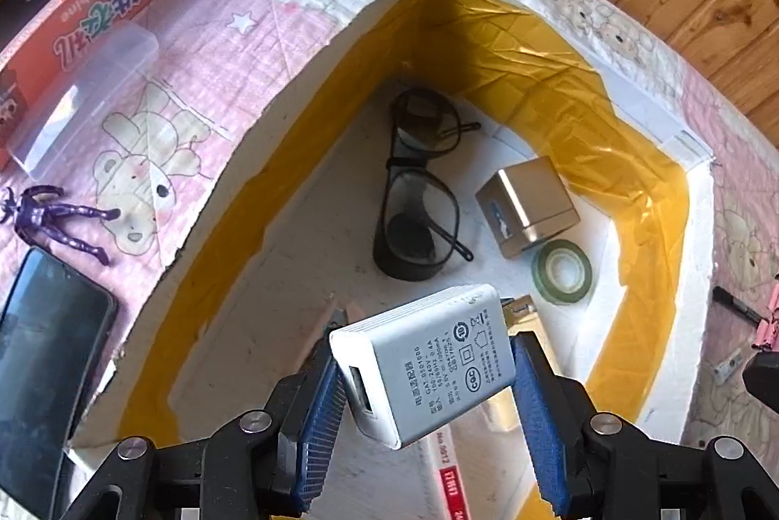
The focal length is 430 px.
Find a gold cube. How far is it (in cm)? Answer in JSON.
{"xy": [528, 207], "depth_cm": 26.5}
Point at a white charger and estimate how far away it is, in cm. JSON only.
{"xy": [428, 374], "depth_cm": 9.5}
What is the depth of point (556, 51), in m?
0.240
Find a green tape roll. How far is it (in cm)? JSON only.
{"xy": [563, 271], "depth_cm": 30.3}
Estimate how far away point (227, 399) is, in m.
0.215
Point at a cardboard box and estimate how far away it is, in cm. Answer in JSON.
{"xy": [699, 214], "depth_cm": 22.8}
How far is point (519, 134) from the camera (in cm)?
31.9
